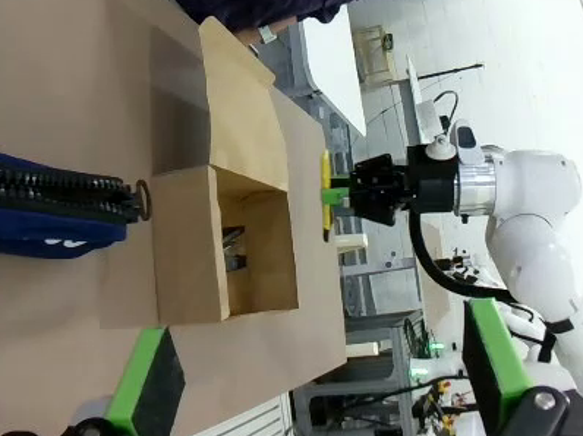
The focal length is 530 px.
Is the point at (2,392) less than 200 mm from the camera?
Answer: no
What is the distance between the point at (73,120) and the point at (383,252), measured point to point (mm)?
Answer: ~3883 mm
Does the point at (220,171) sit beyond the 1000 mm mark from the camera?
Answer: no
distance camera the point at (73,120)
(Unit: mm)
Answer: ~510 mm
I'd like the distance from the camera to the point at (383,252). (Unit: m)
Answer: ~4.252 m
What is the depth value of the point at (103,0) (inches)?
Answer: ~22.2 in
